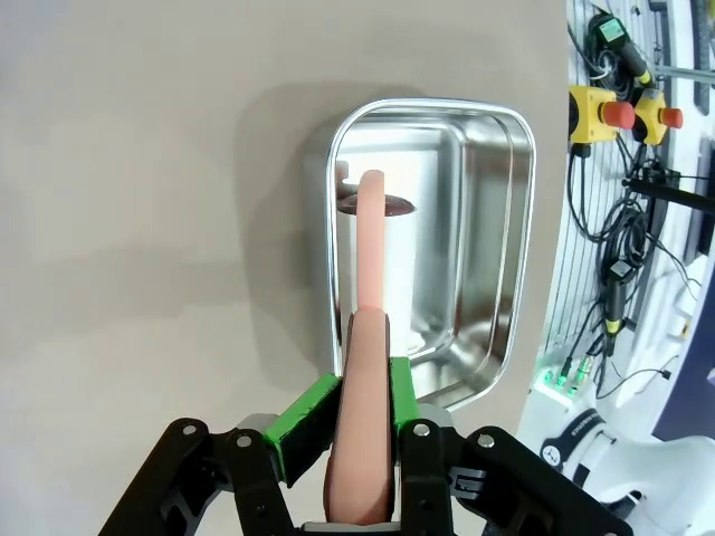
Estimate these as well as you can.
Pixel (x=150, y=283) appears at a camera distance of 19 centimeters.
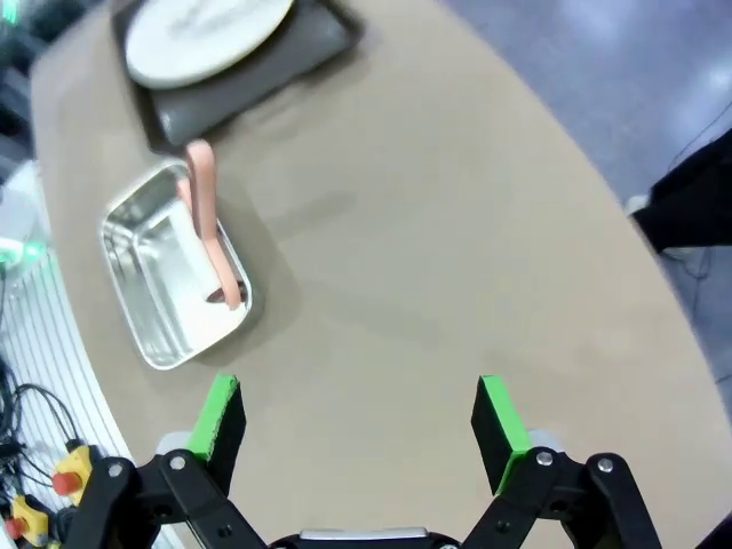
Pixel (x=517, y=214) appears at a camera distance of 39 centimeters.
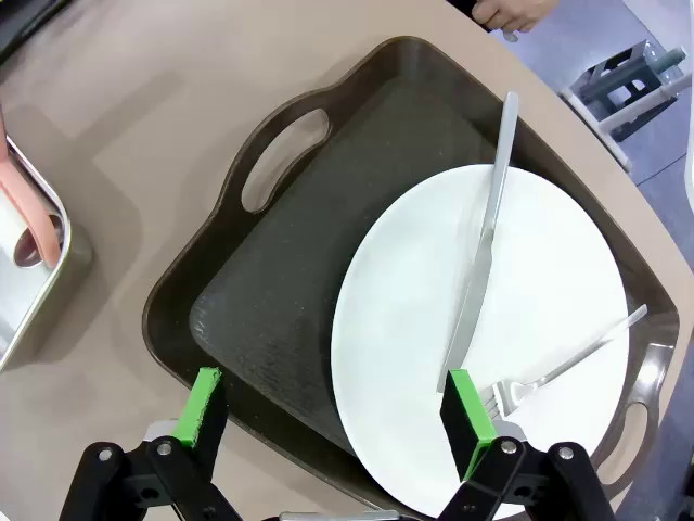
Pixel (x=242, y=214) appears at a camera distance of 24 centimeters.
